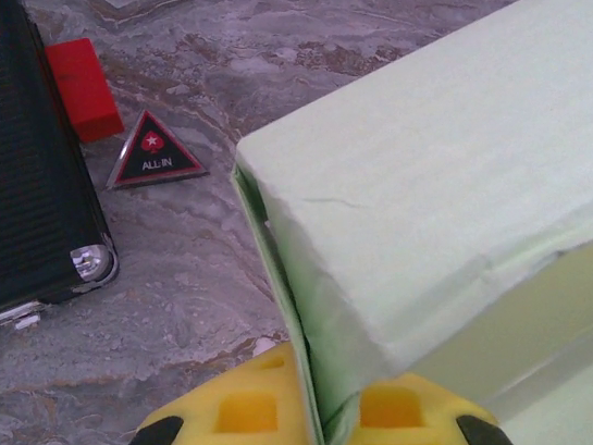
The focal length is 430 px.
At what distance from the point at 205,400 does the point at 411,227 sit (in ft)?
0.139

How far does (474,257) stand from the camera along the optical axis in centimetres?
6.1

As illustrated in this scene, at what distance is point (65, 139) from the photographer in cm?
24.6

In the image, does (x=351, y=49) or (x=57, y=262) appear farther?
(x=351, y=49)

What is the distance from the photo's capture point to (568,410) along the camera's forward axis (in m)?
0.163

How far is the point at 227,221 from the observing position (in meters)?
0.309

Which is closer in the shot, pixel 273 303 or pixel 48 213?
pixel 48 213

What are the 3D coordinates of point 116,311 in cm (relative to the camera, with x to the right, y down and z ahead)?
(-11.7, 5.8, 28.2)

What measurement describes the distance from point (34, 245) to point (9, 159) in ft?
0.161

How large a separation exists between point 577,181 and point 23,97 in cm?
26.9

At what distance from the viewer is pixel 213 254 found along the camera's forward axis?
30.2cm

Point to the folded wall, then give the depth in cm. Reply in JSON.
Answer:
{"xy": [317, 353], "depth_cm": 6.5}

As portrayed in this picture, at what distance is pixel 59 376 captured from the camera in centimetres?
26.7

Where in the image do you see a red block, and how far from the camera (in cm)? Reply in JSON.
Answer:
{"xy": [83, 86], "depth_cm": 28.2}

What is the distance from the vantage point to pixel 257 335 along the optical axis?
294 mm

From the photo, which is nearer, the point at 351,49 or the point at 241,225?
the point at 241,225

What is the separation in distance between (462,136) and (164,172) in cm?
25.9

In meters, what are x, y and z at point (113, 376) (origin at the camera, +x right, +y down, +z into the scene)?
(-0.115, 0.097, 0.273)

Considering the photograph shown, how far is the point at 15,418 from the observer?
0.258m
